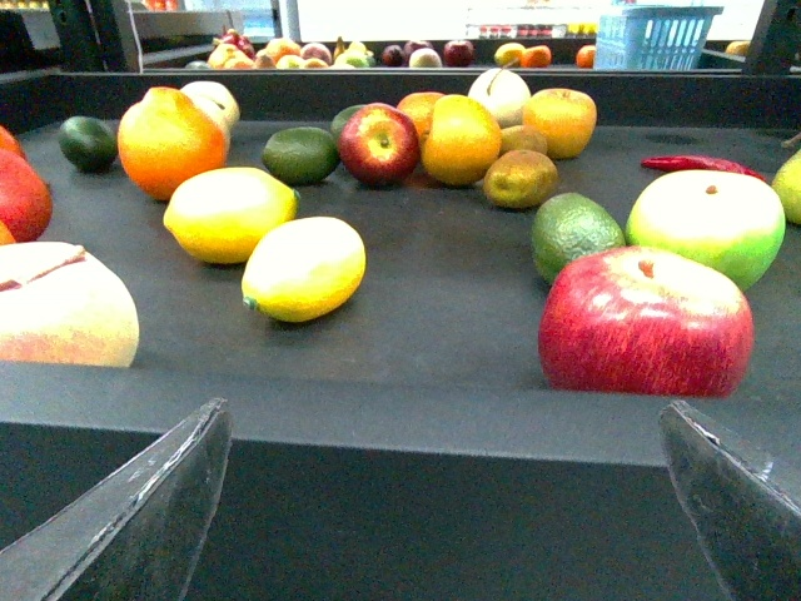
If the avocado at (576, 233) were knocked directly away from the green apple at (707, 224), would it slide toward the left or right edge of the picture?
Left
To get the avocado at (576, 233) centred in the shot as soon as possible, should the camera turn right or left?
Right
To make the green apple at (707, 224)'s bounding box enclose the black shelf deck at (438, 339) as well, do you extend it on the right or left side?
Left
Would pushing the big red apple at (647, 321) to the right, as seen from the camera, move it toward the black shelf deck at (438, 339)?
No
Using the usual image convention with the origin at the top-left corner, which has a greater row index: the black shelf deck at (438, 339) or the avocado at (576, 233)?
The black shelf deck
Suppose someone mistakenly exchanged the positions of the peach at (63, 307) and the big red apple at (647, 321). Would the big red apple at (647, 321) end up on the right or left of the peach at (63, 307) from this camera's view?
Left
